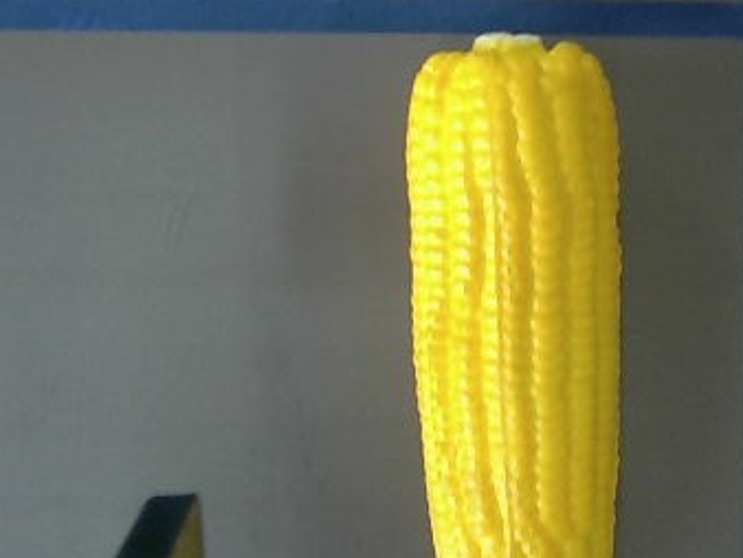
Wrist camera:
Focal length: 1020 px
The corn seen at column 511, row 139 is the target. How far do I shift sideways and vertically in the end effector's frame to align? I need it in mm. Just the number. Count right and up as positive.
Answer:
7, 52
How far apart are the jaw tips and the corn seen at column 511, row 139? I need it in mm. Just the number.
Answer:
89
